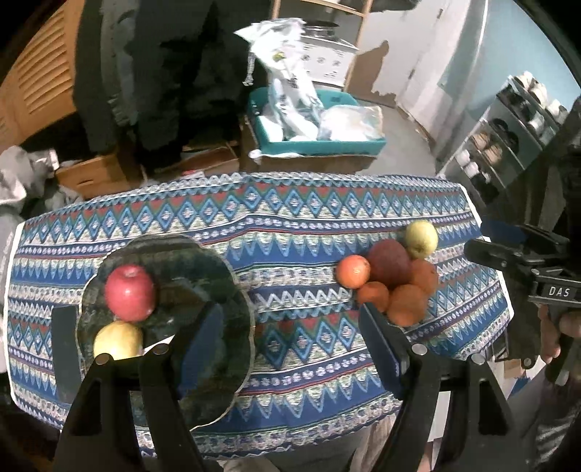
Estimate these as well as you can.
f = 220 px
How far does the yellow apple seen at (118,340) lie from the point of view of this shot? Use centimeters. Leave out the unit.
18.2

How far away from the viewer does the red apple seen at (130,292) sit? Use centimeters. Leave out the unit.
20.4

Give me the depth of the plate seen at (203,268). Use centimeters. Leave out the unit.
25.5

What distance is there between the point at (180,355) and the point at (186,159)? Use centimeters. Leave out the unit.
73.8

